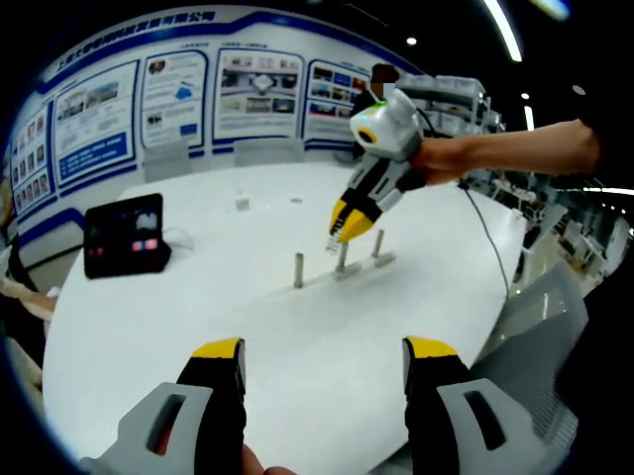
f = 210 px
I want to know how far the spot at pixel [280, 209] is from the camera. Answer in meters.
0.56

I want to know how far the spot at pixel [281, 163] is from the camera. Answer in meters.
1.14

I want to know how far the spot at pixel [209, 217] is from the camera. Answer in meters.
0.49

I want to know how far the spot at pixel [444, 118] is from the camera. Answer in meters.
1.94

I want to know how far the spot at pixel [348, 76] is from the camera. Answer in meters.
2.02

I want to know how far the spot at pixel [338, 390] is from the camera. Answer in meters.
0.18

